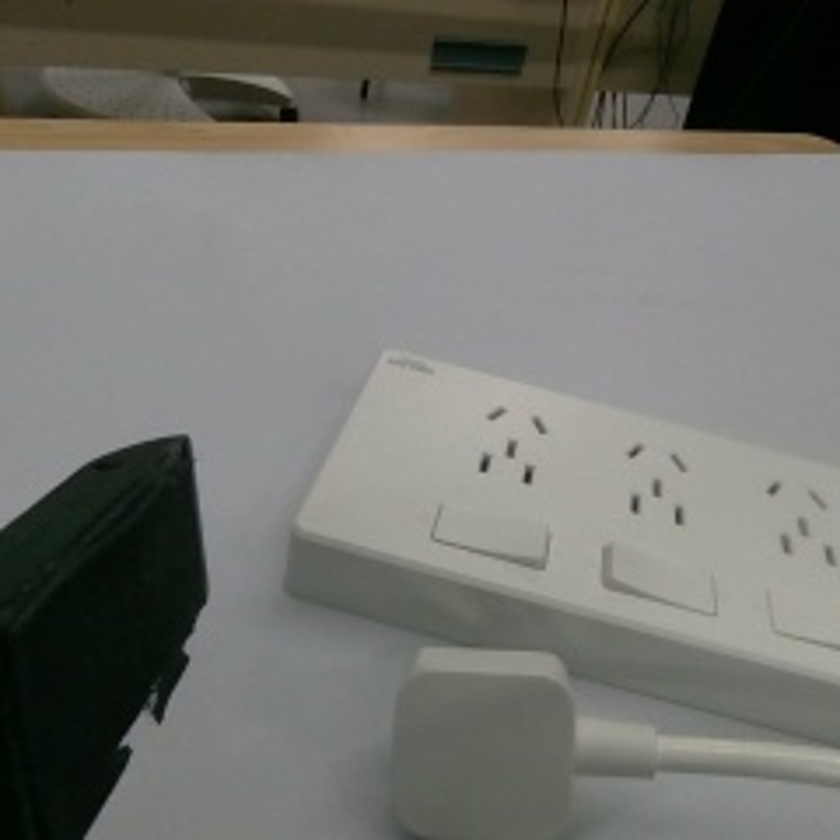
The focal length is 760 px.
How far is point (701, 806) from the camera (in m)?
0.17
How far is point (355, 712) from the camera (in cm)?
17.8
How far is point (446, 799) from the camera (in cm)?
15.2
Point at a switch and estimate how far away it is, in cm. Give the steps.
Position in the image: (642, 575)
Edge pixels: (602, 562), (717, 593)
Size in the image = √((717 - 602)² + (593 - 562)²) = 119 px
Physical size ≈ 3.1 cm
Distance from the camera = focal length × physical size / size in the image = 760 × 3.1 / 119 = 19.8 cm
